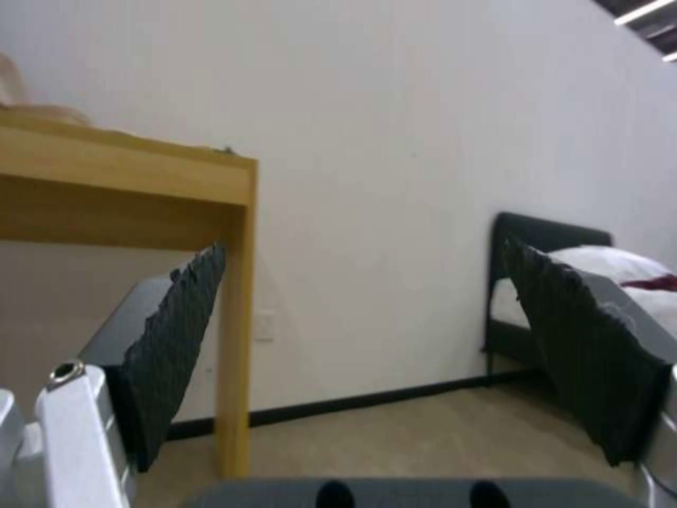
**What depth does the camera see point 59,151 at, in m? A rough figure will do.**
0.79 m

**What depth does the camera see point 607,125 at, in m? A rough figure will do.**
2.68 m

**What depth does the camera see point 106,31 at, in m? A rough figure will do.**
1.22 m

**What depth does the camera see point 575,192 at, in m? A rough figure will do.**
2.54 m

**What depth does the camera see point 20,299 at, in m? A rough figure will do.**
1.15 m

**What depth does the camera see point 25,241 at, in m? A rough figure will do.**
1.13 m

